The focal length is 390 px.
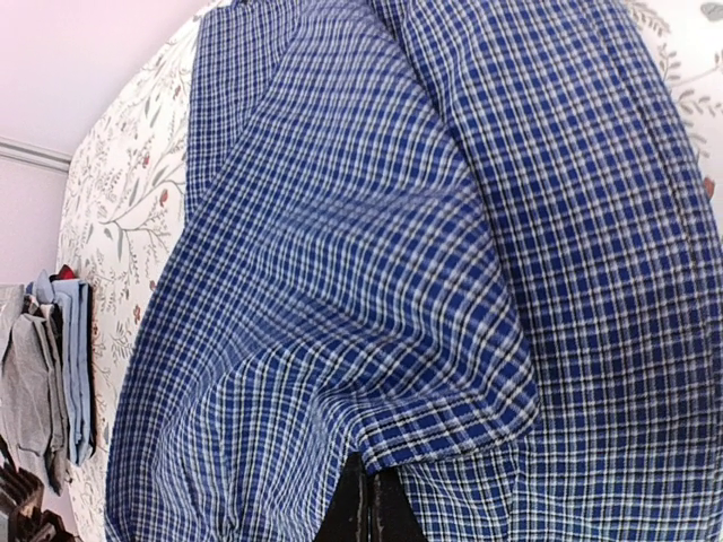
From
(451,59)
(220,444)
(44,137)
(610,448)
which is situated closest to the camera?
(610,448)

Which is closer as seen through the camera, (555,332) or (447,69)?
(555,332)

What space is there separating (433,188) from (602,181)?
5.9cm

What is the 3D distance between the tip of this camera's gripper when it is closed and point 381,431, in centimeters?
1.2

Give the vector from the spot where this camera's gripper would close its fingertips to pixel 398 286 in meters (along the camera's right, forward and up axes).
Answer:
(0.010, 0.033, 0.047)

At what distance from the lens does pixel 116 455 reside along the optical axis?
16.3cm

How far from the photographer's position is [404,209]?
132 mm

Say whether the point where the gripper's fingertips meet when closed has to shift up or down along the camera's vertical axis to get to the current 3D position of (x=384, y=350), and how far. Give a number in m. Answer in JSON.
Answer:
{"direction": "up", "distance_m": 0.025}

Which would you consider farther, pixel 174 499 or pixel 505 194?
pixel 174 499

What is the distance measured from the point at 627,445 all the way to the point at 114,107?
629mm

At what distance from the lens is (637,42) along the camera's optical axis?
103mm

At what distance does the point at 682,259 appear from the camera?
0.306 ft

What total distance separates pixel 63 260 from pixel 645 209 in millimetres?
696

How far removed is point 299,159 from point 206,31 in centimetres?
17.3

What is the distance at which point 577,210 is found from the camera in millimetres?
114

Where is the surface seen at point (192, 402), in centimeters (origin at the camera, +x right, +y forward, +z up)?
(-8.2, 16.6, -6.4)

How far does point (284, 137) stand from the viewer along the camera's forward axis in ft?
0.567

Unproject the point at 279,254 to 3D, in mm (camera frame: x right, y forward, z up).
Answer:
(-37, 167, 6)

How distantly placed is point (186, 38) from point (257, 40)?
0.193 metres

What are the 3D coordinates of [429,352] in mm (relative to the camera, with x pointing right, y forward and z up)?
(21, 119, -27)

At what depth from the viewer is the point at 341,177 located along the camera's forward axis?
154mm

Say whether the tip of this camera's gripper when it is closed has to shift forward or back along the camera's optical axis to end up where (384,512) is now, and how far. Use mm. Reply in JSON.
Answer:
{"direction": "back", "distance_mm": 29}

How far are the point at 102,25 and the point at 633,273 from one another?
542mm

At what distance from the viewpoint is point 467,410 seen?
0.105 metres

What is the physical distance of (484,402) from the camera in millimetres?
104

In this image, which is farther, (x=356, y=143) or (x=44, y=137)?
(x=44, y=137)

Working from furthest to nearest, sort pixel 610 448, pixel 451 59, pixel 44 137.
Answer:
pixel 44 137, pixel 451 59, pixel 610 448
